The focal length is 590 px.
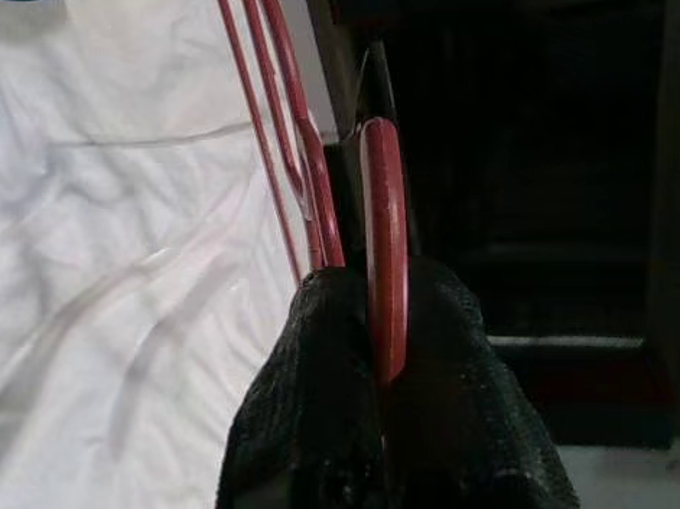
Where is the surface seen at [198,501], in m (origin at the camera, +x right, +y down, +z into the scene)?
(-0.115, 0.199, 0.474)

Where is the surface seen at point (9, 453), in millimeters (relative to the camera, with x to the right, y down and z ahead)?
(-166, 100, 290)

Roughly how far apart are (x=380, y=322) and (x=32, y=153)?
0.914 ft

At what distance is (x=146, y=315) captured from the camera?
0.411 m

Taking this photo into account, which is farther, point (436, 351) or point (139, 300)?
point (139, 300)

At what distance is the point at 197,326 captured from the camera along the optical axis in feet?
1.547

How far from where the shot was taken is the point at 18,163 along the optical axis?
10.95 inches

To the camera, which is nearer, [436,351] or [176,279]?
[436,351]

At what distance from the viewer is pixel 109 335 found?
369 mm

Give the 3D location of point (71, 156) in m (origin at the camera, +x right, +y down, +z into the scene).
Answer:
(-0.151, -0.055, 0.317)

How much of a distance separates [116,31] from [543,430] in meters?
0.397

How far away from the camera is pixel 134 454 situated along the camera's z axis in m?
0.394

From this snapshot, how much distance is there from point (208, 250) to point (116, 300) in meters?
0.117

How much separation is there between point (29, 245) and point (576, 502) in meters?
0.286

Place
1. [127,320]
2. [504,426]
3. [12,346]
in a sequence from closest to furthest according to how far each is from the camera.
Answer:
[504,426] < [12,346] < [127,320]

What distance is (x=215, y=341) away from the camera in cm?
50.9

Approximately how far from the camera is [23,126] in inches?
11.34

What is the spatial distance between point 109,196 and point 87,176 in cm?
1.8

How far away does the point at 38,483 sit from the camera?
30.9cm

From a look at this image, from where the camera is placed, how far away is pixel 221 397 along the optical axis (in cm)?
51.9

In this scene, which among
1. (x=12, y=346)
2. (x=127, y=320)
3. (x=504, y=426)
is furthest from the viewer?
(x=127, y=320)

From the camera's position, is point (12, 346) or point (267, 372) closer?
point (267, 372)

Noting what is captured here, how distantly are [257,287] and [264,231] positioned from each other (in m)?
0.066
